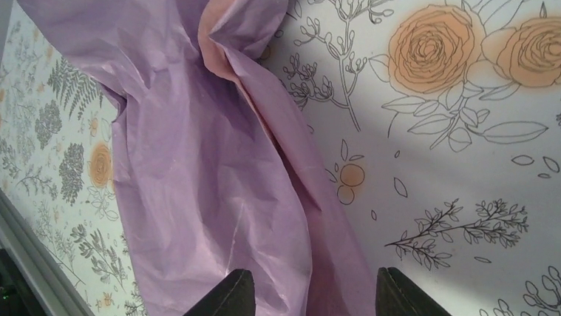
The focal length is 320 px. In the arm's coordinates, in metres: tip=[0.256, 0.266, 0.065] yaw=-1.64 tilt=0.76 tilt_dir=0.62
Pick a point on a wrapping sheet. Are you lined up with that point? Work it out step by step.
Wrapping sheet: at (230, 206)
Going straight down, the gripper lands at: (385, 259)
Offset right in the picture ≈ -0.049 m
Offset up in the picture ≈ 0.024 m
Picture right, in the arm's axes = (cos(yaw), sin(yaw)) = (cos(-1.64), sin(-1.64)) = (-0.069, -0.998)
Picture up, in the arm's axes = (-sin(yaw), cos(yaw)) = (0.998, -0.069)
Move = offset right · picture right + offset up · picture up = -0.049 · (-0.069, -0.998) + 0.024 · (0.998, -0.069) = (0.027, 0.047) m
New position = tip + move = (0.256, 0.266) + (0.027, 0.047) = (0.283, 0.313) m
Length of the move = √(0.027² + 0.047²) = 0.054 m
Lined up (within 0.02 m)? 0.054 ≥ 0.02, so no
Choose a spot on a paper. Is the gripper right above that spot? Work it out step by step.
Paper: at (454, 87)
Going straight down, the gripper lands at: (385, 259)
Offset right in the picture ≈ 0.032 m
Offset up in the picture ≈ 0.071 m
Picture right, in the arm's axes = (cos(yaw), sin(yaw)) = (cos(-1.64), sin(-1.64)) = (-0.069, -0.998)
Picture up, in the arm's axes = (-sin(yaw), cos(yaw)) = (0.998, -0.069)
Move = offset right · picture right + offset up · picture up = 0.032 · (-0.069, -0.998) + 0.071 · (0.998, -0.069) = (0.069, -0.037) m
New position = tip + move = (0.256, 0.266) + (0.069, -0.037) = (0.325, 0.229) m
Length of the move = √(0.069² + (-0.037)²) = 0.078 m
Lined up (within 0.02 m)? 0.078 ≥ 0.02, so no
